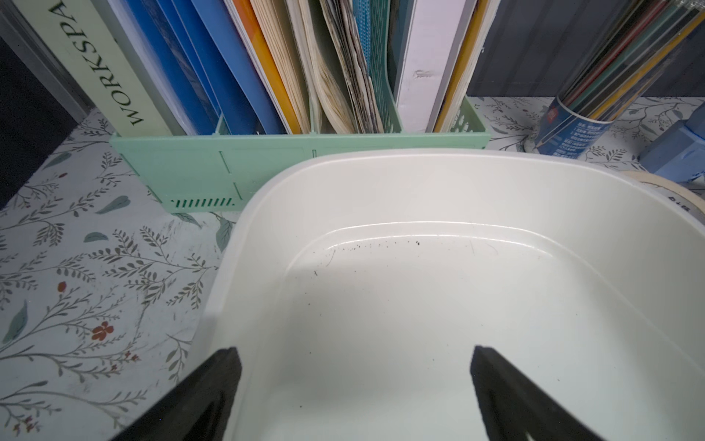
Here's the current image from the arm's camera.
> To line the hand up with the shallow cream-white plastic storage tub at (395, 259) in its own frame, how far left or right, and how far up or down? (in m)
Right: 0.043 meters, down: 0.055 meters
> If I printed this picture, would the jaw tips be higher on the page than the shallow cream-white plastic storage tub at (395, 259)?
No
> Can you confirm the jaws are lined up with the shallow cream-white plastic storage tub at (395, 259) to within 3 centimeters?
No
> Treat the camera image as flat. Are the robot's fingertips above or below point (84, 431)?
Above
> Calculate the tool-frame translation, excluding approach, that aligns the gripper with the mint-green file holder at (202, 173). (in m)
Left: 0.139 meters, up: 0.020 meters
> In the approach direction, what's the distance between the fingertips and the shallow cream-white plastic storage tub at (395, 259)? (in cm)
14.0 centimeters
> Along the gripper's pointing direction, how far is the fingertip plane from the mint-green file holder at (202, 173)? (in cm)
16.2 centimeters
